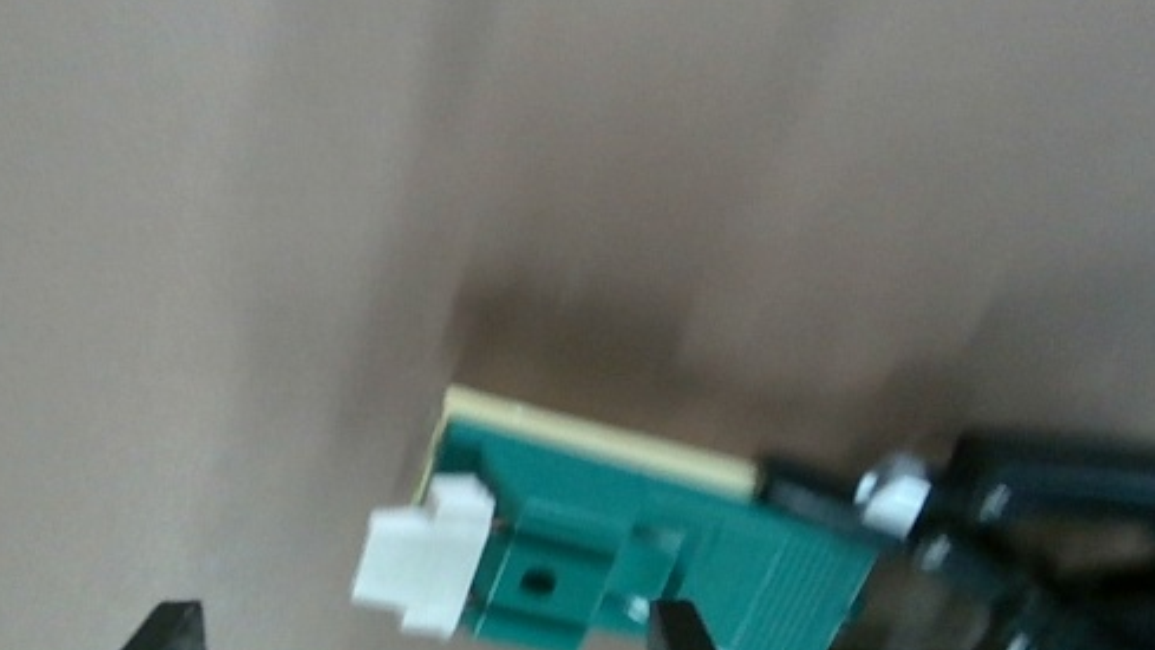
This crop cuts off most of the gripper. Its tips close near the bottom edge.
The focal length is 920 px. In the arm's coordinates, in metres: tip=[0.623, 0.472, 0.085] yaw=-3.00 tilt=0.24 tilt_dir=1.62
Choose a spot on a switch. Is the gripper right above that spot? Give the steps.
Switch: at (622, 559)
Where the gripper would land: (441, 484)
Offset right in the picture ≈ 0.045 m
Offset up in the picture ≈ -0.028 m
Picture right, in the arm's axes = (cos(yaw), sin(yaw)) = (cos(-3.00), sin(-3.00)) = (-0.990, -0.141)
Picture up, in the arm's axes = (-sin(yaw), cos(yaw)) = (0.141, -0.990)
Move = offset right · picture right + offset up · picture up = 0.045 · (-0.990, -0.141) + (-0.028) · (0.141, -0.990) = (-0.048, 0.021) m
Goal = tip + move = (0.623, 0.472) + (-0.048, 0.021) = (0.575, 0.493) m
Length of the move = √((-0.048)² + 0.021²) = 0.052 m
Lined up (within 0.02 m)? 0.052 ≥ 0.02, so no
